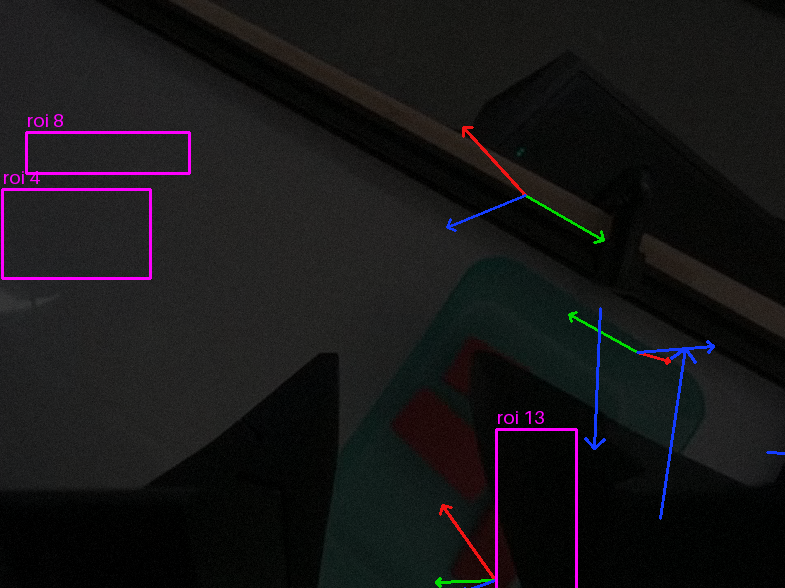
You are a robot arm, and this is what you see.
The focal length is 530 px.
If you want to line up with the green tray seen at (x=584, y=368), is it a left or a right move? right
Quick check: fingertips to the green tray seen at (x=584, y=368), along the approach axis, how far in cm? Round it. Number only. 19
